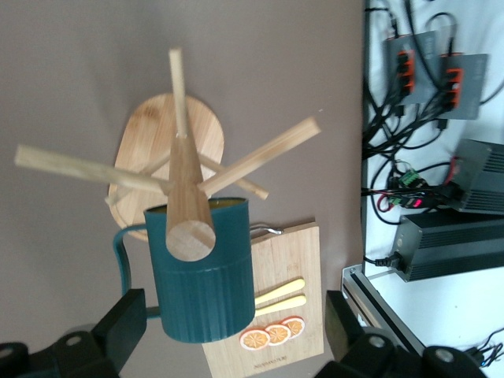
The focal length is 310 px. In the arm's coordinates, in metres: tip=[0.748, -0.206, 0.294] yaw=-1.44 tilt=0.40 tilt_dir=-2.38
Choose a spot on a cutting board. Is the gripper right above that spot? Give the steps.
Cutting board: pixel (287, 256)
Spot straight below the gripper: (223, 265)
Offset right in the image ≈ 0.138 m
Offset up in the image ≈ -0.187 m, ignoring height (the point only appears above the landing spot because of the viewpoint)
Image right, in the arm's axes = (cos(yaw), sin(yaw)) = (cos(-1.44), sin(-1.44)) = (0.130, -0.991)
Image up, in the arm's axes = (-sin(yaw), cos(yaw)) = (0.991, 0.130)
Move = offset right × image right + offset up × image up = 0.138 × (0.130, -0.991) + (-0.187) × (0.991, 0.130) = (-0.167, -0.161) m
New position = tip + move = (0.748, -0.206) + (-0.167, -0.161) = (0.581, -0.367) m
Length of the move = √((-0.167)² + (-0.161)²) = 0.232 m
Lined up (within 0.02 m)? 0.232 ≥ 0.02, so no
